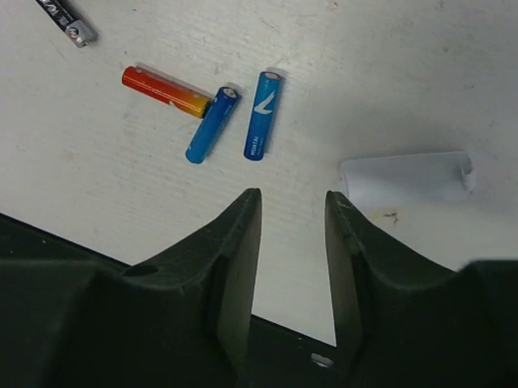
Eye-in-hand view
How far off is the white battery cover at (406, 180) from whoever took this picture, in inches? 7.4 in
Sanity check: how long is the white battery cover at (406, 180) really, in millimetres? 60 mm
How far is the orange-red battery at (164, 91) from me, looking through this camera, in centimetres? 18.9 cm
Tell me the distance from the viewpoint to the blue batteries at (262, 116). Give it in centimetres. 18.1 cm
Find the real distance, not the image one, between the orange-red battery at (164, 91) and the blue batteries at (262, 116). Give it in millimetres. 51 mm
